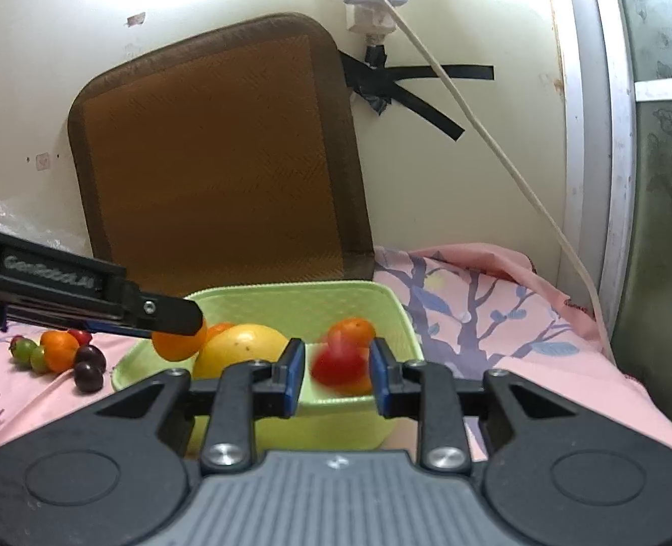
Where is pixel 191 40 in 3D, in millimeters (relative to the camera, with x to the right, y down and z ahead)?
(-182, -290, 380)

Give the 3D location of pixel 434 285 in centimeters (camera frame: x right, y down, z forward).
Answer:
(11.1, 1.4, 41.8)

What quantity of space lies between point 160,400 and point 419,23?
18.44 inches

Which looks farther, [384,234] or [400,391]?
[384,234]

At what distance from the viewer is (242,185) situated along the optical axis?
1.393 ft

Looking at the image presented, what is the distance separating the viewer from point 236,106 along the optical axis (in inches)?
15.61

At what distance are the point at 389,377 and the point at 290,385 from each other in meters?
0.028

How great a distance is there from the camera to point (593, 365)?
0.241 metres

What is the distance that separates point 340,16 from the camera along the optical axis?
37.3 cm

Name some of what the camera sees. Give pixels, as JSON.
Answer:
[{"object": "red tomato", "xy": [342, 364]}]

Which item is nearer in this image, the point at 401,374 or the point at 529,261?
the point at 401,374

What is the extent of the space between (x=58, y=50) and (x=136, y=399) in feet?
2.031

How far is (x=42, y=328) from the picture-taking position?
14.18 inches

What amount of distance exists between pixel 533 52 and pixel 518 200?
202 mm

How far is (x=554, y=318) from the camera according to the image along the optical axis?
0.337m

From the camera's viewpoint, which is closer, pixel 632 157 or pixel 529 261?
pixel 632 157

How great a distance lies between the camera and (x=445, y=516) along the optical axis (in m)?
0.043

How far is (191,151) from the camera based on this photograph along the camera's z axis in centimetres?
41.5
